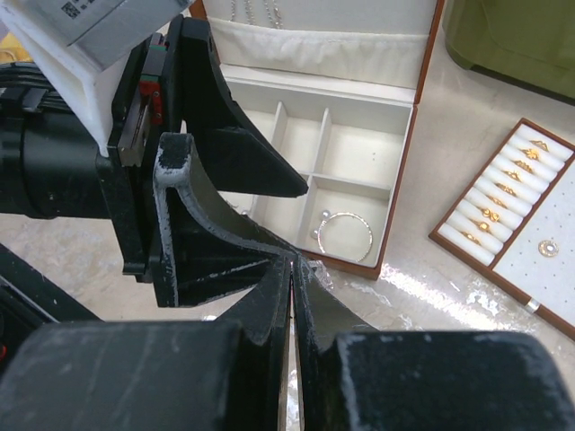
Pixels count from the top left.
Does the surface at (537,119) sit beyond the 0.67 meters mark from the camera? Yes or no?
no
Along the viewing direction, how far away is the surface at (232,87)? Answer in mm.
approx. 403 millimeters
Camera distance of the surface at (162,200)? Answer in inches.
approx. 4.5 inches
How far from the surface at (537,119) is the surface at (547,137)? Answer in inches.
approx. 1.6 inches
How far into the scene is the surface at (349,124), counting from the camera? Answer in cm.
approx. 40.9 centimeters
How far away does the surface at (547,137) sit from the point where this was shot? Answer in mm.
approx. 351 millimeters
